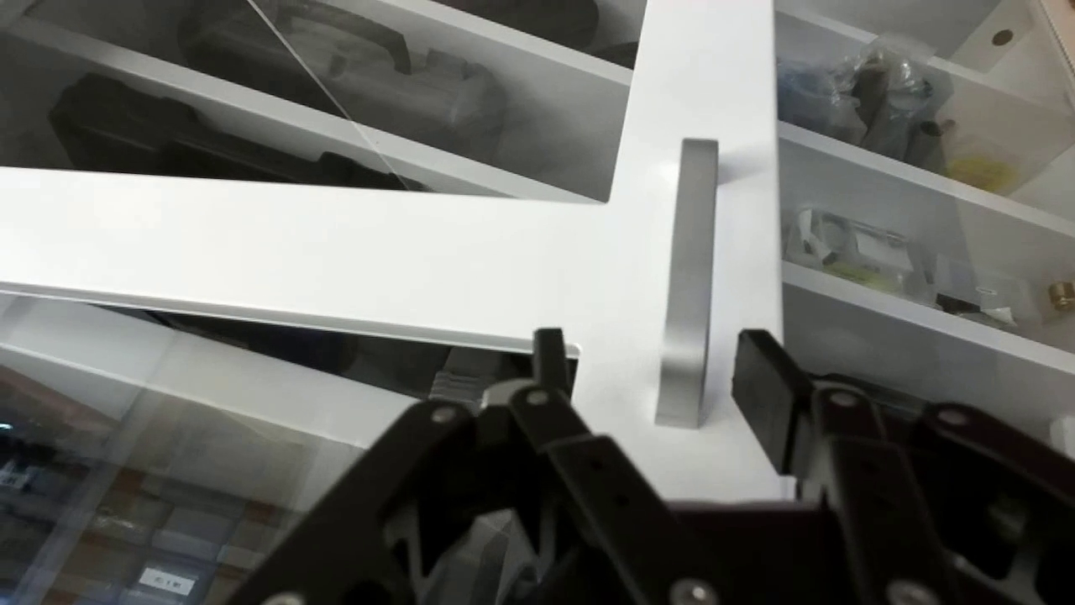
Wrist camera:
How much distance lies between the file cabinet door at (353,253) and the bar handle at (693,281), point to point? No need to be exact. 12 cm.
